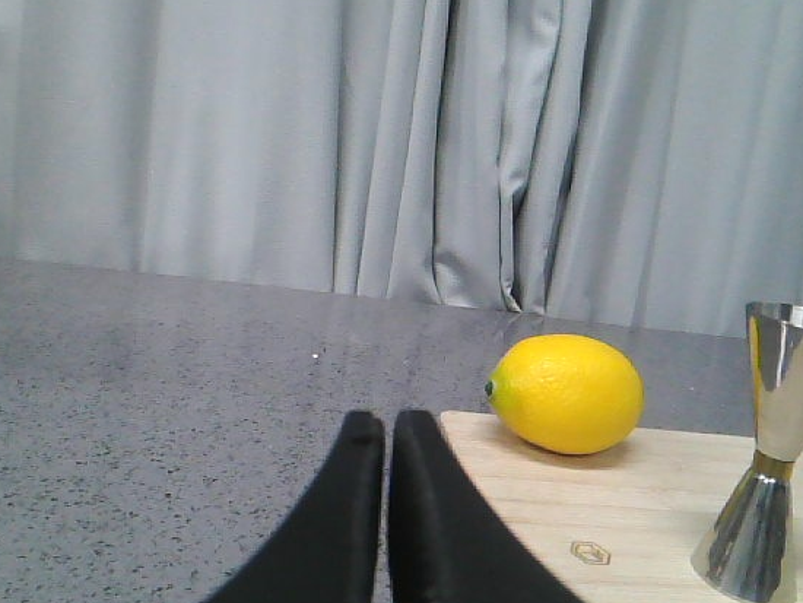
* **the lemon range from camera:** 37.4 cm
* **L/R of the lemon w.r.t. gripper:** right
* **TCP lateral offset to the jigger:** right: 16.0 cm
